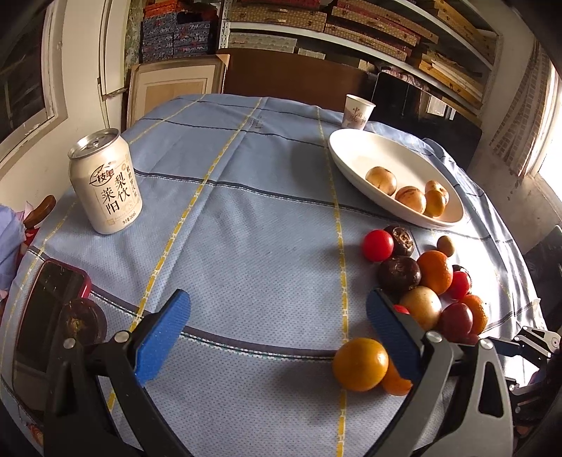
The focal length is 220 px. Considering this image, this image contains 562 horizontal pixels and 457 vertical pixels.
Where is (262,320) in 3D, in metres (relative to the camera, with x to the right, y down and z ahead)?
(-0.011, 0.064, 0.149)

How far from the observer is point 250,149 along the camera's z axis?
1.007 ft

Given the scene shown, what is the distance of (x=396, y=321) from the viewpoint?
7.8cm

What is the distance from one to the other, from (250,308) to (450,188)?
1.310 feet

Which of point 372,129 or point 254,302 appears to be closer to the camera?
point 254,302

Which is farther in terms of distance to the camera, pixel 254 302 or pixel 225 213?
pixel 225 213

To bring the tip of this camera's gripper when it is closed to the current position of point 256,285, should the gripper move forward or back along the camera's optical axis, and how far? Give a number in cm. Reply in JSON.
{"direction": "forward", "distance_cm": 3.7}

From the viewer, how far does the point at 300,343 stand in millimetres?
140

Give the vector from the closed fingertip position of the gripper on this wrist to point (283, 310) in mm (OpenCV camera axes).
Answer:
(5, 25, 25)

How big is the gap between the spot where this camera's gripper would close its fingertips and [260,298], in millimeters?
36

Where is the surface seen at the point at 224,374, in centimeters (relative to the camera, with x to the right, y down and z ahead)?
(-3.5, 9.4, 11.6)

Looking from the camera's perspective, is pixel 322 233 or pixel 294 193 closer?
pixel 322 233

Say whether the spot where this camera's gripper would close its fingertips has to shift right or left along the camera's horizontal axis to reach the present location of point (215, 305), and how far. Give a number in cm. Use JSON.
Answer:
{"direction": "left", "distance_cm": 4.6}

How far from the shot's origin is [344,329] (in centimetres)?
15.1

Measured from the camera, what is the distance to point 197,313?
14.3 cm

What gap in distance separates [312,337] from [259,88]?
1292mm

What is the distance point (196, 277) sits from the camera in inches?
6.37

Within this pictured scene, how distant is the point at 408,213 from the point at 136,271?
0.925 feet

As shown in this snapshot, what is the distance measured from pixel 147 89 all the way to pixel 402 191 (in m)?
1.45

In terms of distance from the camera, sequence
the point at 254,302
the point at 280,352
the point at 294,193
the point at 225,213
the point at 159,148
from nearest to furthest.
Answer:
the point at 280,352
the point at 254,302
the point at 225,213
the point at 294,193
the point at 159,148

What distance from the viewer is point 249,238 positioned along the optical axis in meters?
0.20

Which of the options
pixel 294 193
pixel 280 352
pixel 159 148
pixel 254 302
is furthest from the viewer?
pixel 159 148

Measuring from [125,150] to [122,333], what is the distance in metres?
0.16

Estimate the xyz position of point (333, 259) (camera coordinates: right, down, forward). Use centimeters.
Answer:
(5.2, 2.6, 19.5)

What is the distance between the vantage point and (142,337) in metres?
0.06

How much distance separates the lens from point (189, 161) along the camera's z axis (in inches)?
10.40

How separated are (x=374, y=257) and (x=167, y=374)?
0.20 m
